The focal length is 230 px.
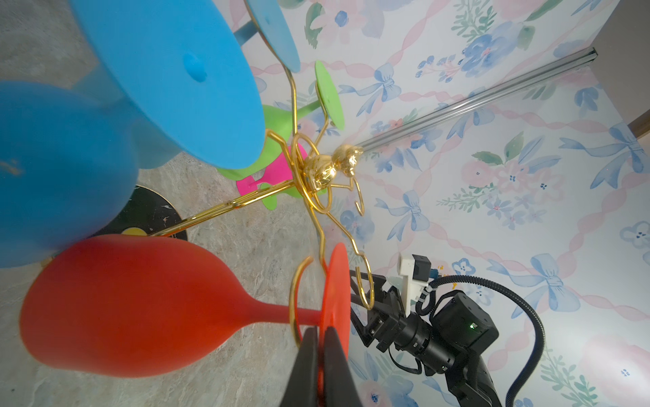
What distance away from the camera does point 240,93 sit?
10.6 cm

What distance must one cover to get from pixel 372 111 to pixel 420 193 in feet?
1.051

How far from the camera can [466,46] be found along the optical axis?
1.946 feet

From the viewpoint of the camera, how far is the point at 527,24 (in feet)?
1.864

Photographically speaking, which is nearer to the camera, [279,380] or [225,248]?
[225,248]

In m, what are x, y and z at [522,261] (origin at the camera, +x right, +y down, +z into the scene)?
(0.584, 0.140, 0.654)

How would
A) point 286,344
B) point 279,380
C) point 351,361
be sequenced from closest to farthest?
point 279,380
point 286,344
point 351,361

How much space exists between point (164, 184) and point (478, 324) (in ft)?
1.762

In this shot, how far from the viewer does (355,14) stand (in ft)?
1.552

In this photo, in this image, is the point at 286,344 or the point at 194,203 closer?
the point at 194,203

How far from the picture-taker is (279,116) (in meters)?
0.280

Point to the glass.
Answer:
(134, 303)

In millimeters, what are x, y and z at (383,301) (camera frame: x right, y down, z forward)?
(113, 151, 401)

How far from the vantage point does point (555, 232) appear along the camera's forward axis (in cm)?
63.6

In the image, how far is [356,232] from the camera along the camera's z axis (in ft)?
2.942

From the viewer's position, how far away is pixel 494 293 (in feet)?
2.190

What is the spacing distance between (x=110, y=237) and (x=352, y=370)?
90.5cm

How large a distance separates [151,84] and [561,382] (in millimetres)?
951
